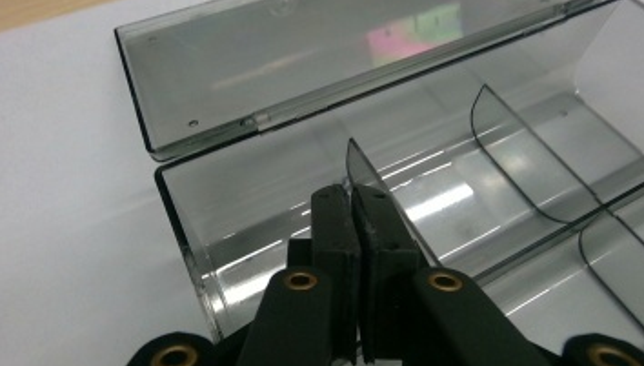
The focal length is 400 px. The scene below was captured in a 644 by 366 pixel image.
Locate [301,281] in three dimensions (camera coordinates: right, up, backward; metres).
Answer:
(-0.004, -0.018, -0.073)

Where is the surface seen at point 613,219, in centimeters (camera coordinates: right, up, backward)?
(11.0, -1.4, -15.0)

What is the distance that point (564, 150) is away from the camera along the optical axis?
0.170 meters

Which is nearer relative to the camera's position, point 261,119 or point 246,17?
point 261,119

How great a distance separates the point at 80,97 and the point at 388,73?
0.147 m

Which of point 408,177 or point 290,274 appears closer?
point 290,274

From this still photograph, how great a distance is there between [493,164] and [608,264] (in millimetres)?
54

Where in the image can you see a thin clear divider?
[362,170]

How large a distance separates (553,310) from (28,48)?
0.265 metres

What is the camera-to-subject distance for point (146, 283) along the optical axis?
14.0 cm

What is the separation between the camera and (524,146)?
169 mm

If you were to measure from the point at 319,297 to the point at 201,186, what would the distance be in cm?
9.3

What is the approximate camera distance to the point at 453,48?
0.135 m

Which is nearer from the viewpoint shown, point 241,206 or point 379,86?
point 379,86

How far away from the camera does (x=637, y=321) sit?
13.3cm

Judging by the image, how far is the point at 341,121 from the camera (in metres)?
0.171

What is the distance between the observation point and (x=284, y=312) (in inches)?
2.47

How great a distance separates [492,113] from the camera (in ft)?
0.573
